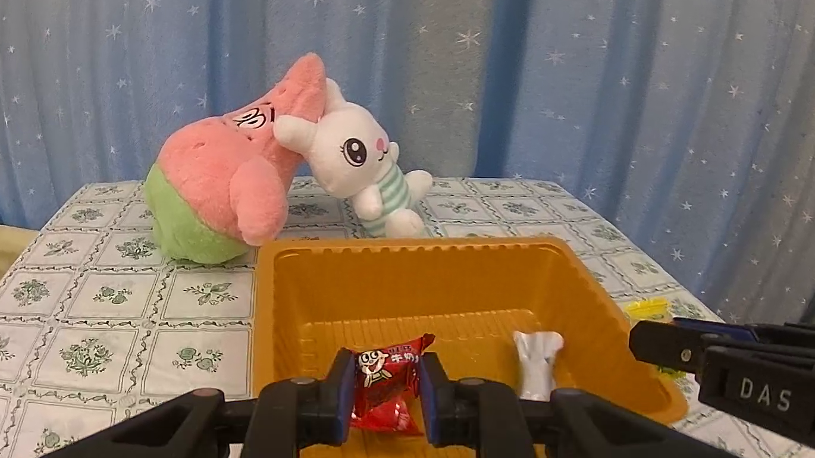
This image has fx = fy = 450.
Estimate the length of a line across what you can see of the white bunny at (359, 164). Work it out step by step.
True size ≈ 15.9 cm
Edges: (318, 122), (424, 230)
Apparent size = √((424 - 318)² + (230 - 122)²) = 151 px
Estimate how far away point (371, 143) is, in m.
0.45
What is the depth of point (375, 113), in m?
0.74
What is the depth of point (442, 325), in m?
0.38
